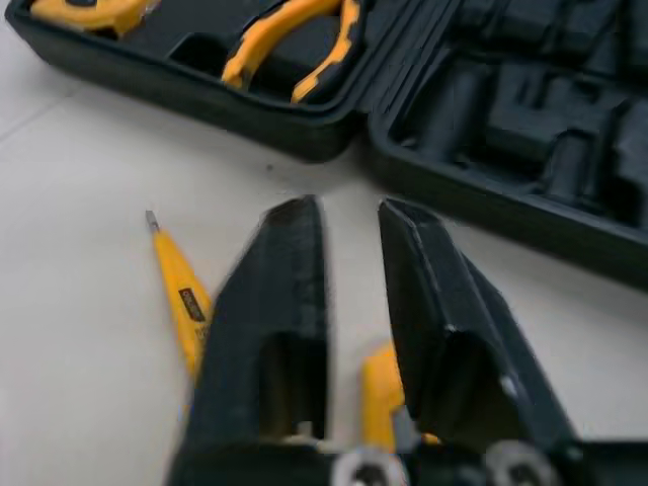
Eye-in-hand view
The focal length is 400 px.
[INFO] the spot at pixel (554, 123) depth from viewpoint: 18 centimetres
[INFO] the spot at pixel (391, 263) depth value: 8 centimetres
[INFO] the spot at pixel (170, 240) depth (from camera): 18 centimetres
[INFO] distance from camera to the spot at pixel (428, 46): 20 centimetres
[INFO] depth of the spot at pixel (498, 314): 6 centimetres
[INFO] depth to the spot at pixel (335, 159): 19 centimetres
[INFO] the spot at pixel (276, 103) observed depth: 18 centimetres
